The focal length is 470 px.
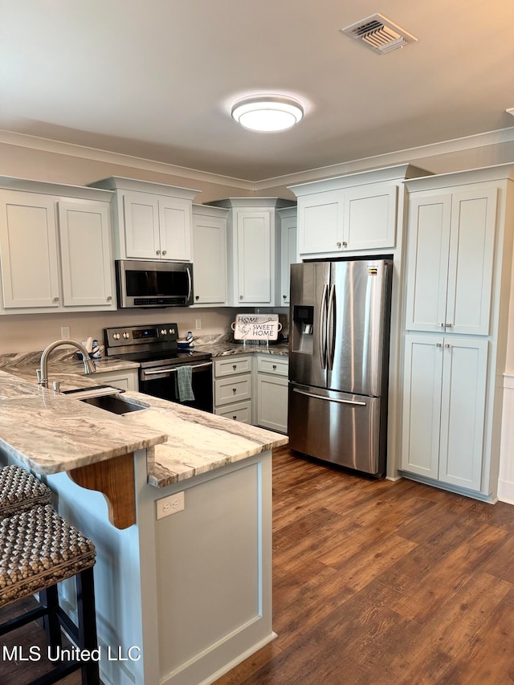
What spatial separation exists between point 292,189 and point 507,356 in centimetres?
216

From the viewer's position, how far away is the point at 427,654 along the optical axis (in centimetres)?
196

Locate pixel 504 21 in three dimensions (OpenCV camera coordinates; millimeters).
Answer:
(1078, -1397, 2031)

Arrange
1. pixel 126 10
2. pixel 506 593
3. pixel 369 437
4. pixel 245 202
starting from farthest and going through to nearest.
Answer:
pixel 245 202
pixel 369 437
pixel 506 593
pixel 126 10

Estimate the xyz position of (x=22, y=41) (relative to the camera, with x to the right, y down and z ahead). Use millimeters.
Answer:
(-1107, -1420, 2201)

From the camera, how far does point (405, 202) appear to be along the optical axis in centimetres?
344

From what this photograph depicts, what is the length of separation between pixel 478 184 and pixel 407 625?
266cm

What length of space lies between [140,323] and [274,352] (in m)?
1.31

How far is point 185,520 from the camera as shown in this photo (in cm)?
165

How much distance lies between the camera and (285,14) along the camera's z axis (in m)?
1.98

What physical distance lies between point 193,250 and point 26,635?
10.9 feet

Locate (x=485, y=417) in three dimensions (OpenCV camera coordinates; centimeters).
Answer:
(157, 52, 321)

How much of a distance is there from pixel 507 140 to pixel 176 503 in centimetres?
346

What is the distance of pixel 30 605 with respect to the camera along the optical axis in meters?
2.24

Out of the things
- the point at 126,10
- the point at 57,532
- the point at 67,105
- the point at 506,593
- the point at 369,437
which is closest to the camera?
the point at 57,532

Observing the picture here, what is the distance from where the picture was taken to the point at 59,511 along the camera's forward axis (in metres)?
2.00

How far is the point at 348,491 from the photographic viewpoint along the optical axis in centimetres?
349

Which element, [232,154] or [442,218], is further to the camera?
[232,154]

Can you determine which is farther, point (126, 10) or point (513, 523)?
point (513, 523)

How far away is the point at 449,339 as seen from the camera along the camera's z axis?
333 cm

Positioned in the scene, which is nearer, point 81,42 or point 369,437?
point 81,42

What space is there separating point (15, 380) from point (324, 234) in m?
2.61

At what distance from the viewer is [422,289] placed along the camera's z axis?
3.42m
